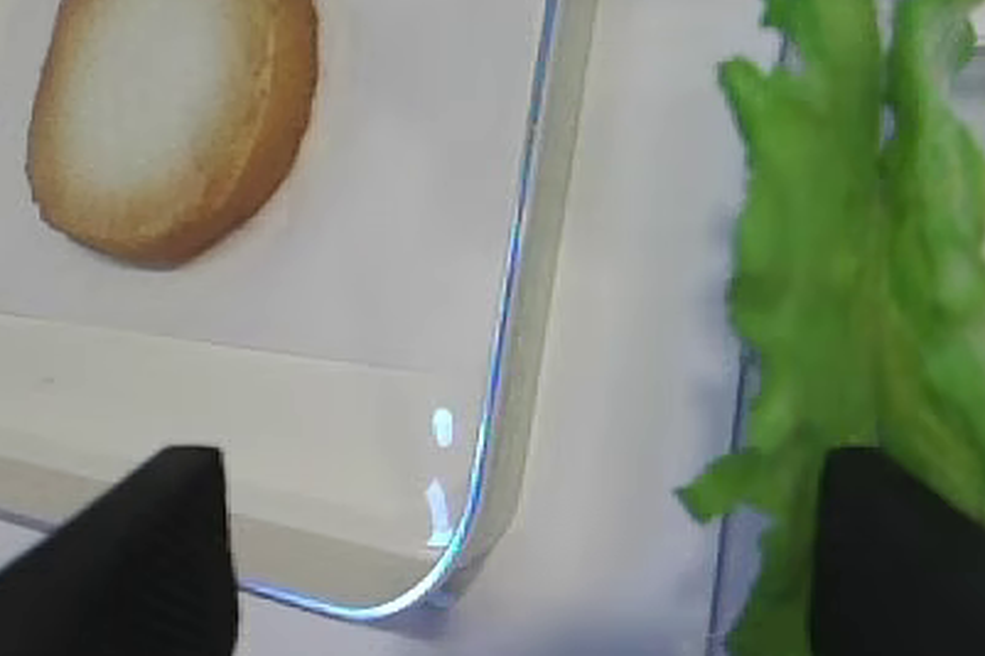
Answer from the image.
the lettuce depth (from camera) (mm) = 107
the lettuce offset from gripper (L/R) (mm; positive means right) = 30
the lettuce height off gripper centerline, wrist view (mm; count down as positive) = -26
